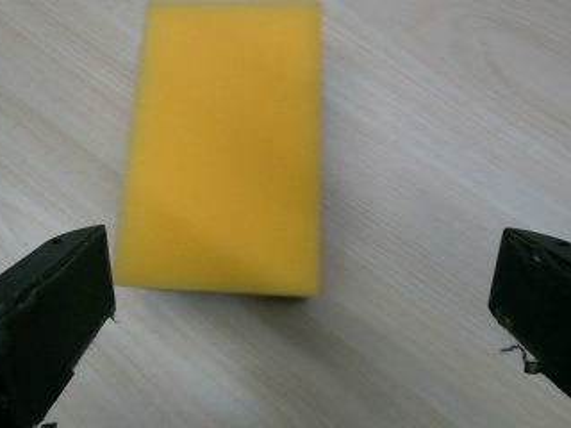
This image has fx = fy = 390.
Input: Point to a sponge, then give the depth in centimetres.
Output: (x=222, y=148), 13.2 cm
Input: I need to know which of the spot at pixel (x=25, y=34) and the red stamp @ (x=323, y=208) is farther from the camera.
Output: I can't spot any red stamp.
